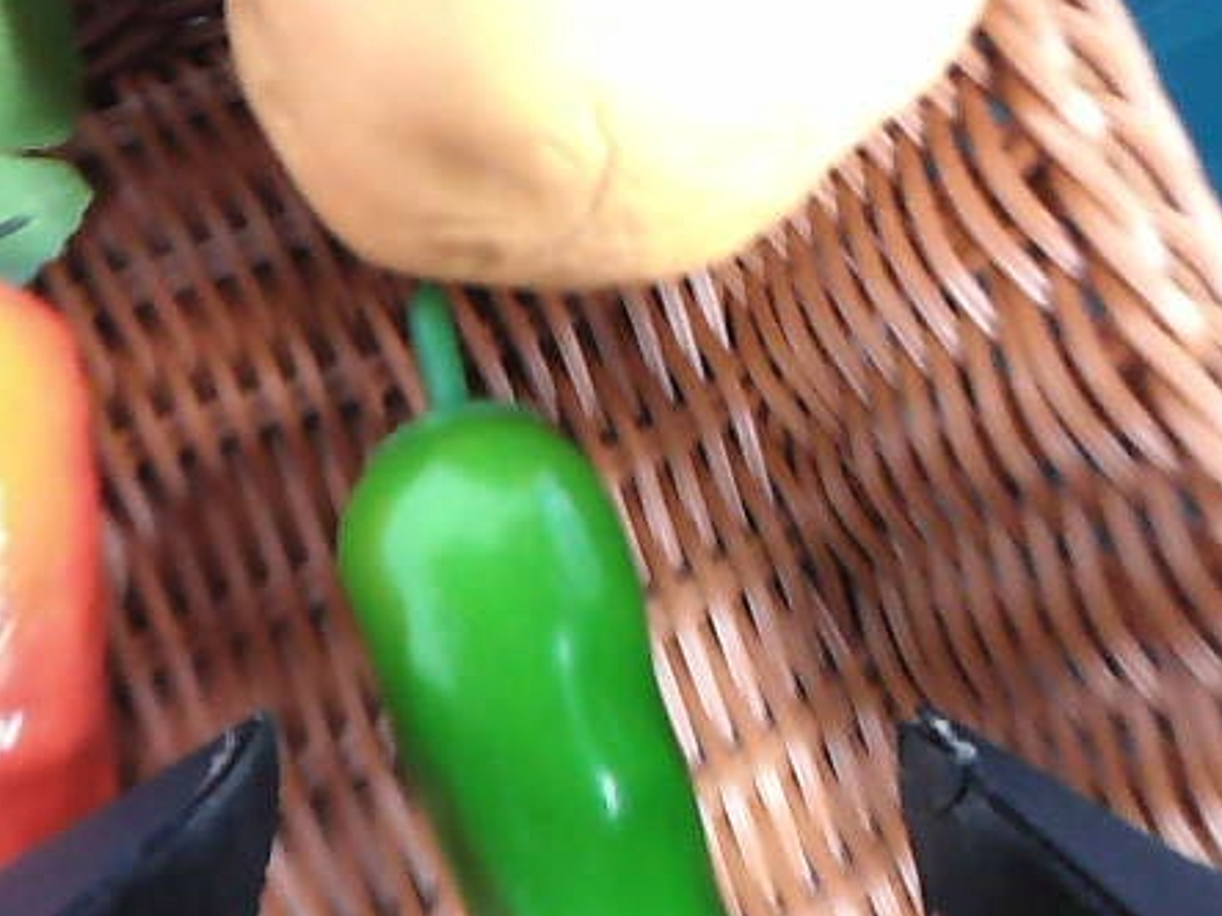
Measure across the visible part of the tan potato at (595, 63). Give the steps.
True size: about 7.4 cm
Edges: (235, 63), (947, 63)
Apparent size = 947 - 235 = 712 px
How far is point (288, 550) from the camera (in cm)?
16.9
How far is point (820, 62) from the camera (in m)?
0.109
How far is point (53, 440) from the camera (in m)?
0.132
